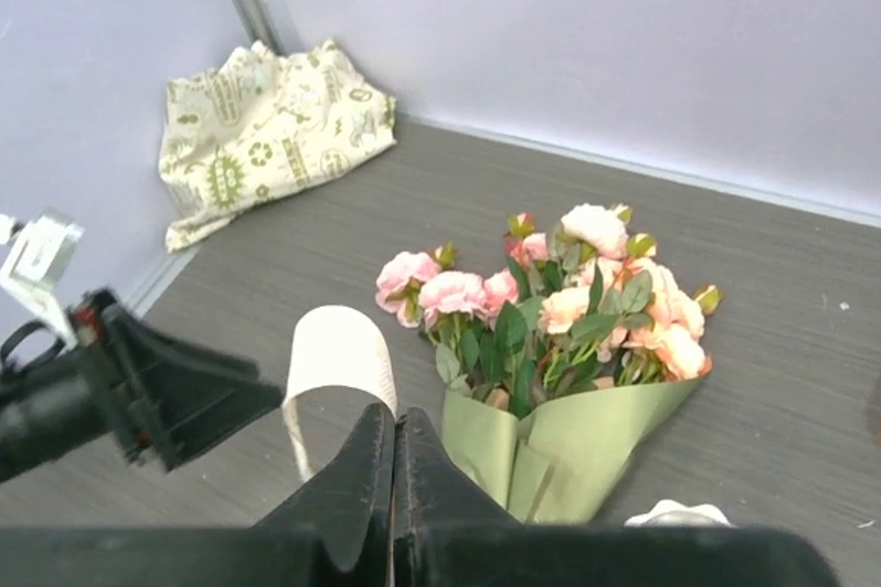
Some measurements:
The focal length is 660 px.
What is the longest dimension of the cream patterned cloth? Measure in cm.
29 centimetres.
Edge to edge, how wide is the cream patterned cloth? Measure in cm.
20 centimetres.
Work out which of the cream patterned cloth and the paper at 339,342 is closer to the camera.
The paper.
